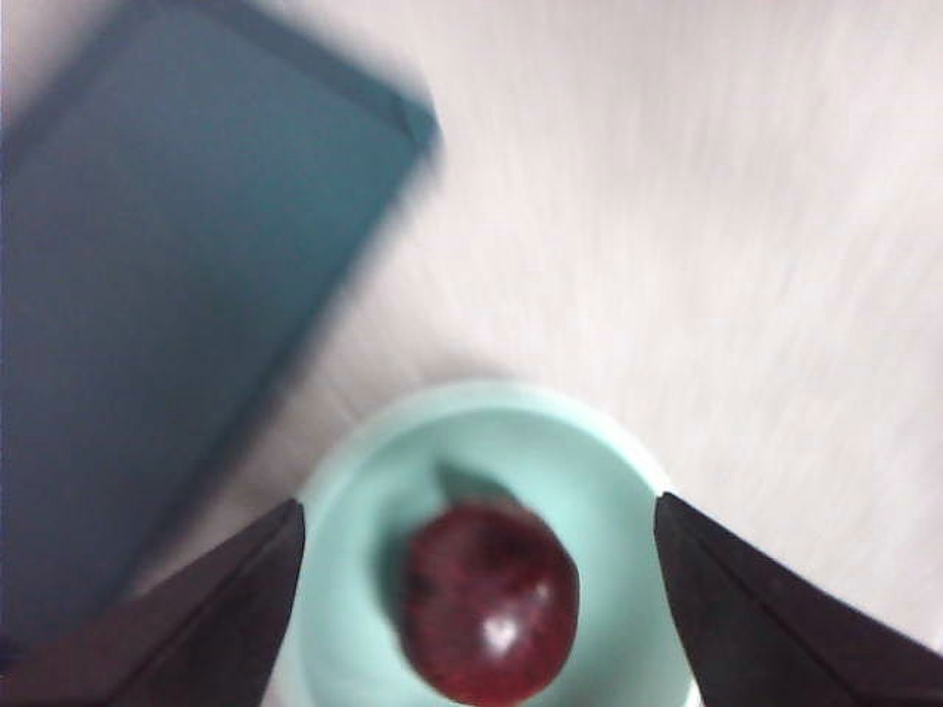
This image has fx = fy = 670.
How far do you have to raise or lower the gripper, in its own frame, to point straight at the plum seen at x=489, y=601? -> 5.9 cm down.
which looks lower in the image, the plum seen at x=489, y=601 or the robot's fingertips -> The plum seen at x=489, y=601.
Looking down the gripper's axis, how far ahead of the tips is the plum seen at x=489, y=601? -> About 4.6 cm.
